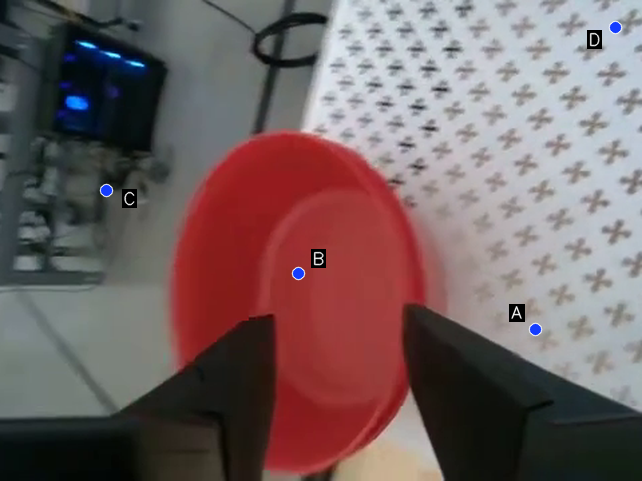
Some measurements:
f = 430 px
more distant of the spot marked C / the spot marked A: spot marked C
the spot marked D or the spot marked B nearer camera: spot marked D
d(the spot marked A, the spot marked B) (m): 0.094
